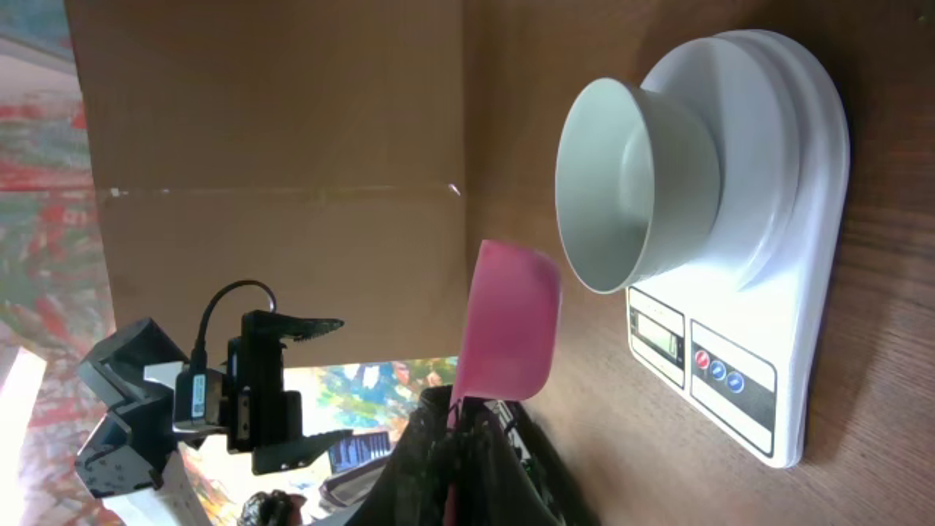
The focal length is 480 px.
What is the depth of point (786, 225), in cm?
21.4
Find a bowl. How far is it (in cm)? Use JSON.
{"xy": [637, 173], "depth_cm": 30.7}
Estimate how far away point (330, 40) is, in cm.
97.3
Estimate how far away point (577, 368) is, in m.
0.524
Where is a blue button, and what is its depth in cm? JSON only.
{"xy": [735, 379], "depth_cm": 26.4}
